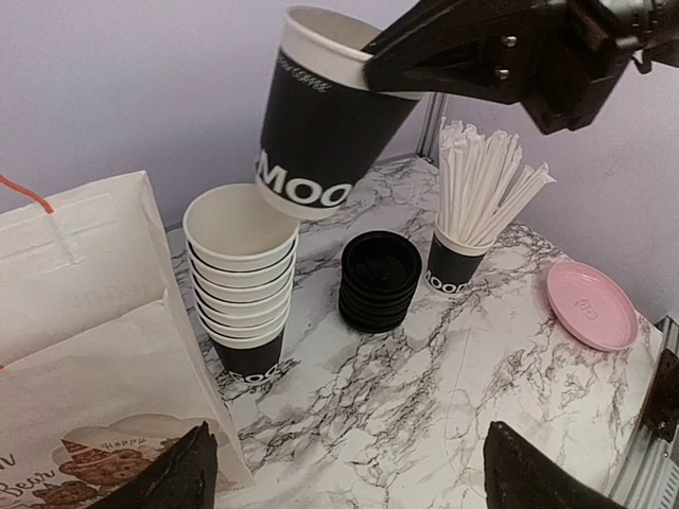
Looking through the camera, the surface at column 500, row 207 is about 16 inches away.
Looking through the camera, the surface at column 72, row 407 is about 5 inches away.
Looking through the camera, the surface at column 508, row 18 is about 4 inches away.
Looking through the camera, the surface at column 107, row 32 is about 13 inches away.
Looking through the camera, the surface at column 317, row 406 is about 14 inches away.
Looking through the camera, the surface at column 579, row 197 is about 25 inches away.
